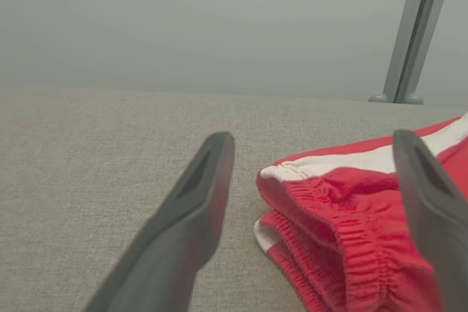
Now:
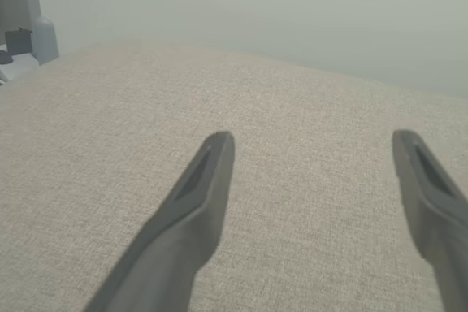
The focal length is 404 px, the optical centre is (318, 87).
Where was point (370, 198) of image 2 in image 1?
hidden
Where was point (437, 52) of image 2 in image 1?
[293, 49]
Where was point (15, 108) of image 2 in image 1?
out of view
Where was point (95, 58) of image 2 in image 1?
out of view
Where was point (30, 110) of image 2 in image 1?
out of view
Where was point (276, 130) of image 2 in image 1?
[49, 203]
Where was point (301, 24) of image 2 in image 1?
[133, 38]
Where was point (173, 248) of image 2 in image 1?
on the gripper
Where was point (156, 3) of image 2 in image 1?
out of view
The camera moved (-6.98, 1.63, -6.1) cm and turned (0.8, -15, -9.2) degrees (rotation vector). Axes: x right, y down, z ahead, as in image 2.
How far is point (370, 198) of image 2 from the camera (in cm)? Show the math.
Match in image 1: hidden, so can't triangulate
Estimated depth ≈ 27.8 cm
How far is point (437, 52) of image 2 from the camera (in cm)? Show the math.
Match in image 1: (293, 49)
Lens distortion: small
With the camera's turn undone = (293, 49) rotated by (-0.8, 15, 9.2) degrees = (406, 59)
Parallax in x = 406 - 437 = -31 px
Pixels from centre = 406 - 318 = 88 px
Depth = (focal length × move right - pixels from centre × move ahead) / parallax = (404 × (-6.98) - 88 × (-6.1)) / (-31) = (-2819.92 - (-536.8)) / (-31) = -2283.12 / (-31) = 73.6 cm
